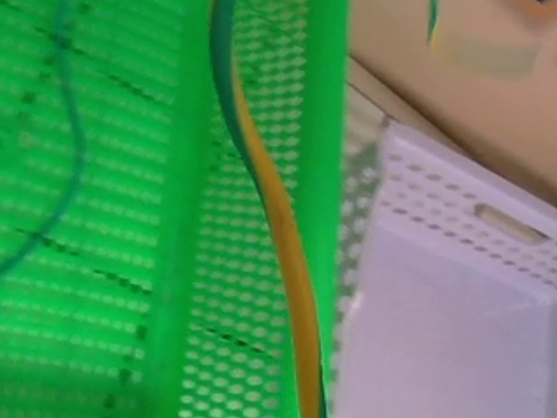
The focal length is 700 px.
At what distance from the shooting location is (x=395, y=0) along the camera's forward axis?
463 millimetres

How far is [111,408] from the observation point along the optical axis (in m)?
0.332

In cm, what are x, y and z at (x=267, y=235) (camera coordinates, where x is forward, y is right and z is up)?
(32.6, -0.5, -1.3)

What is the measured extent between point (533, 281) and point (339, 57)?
258 millimetres

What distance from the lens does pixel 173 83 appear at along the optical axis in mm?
401

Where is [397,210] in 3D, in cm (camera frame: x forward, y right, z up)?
(44.0, 7.5, -0.2)

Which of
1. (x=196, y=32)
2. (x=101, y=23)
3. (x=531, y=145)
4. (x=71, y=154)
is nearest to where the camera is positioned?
(x=71, y=154)

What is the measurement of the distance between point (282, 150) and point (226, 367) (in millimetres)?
106

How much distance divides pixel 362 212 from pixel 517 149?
0.231 m

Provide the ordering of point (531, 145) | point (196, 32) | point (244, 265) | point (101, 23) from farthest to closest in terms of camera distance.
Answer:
point (531, 145) > point (196, 32) > point (101, 23) > point (244, 265)

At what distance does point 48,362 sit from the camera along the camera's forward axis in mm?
322

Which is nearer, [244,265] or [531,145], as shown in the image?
[244,265]

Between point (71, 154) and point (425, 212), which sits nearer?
point (71, 154)

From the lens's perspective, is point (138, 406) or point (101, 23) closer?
point (138, 406)

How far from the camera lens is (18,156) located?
0.343 meters

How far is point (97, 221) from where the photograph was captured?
1.165 feet

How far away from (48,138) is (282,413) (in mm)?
179

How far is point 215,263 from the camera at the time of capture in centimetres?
34.5

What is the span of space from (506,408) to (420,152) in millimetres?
214

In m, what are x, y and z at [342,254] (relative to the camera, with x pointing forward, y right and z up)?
(0.356, 0.033, -0.024)

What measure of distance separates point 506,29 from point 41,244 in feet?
1.023

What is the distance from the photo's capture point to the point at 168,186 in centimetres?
38.0

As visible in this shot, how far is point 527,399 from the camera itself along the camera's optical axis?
1.606ft
